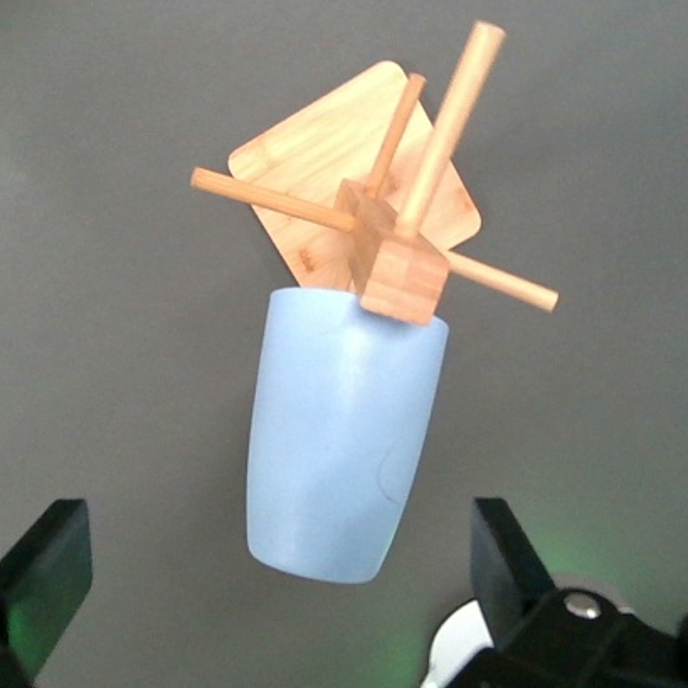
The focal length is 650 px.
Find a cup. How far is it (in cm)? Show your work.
Location: (349, 374)
Opposite edges: (253, 420), (420, 453)
Apparent size = sqrt((420 - 253)^2 + (453 - 420)^2) = 170 px
Real size: about 6.7 cm
Depth = focal length * real size / apparent size = 650 * 6.7 / 170 = 25.6 cm
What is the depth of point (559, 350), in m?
0.582
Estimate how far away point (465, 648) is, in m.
0.596
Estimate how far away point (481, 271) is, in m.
0.324
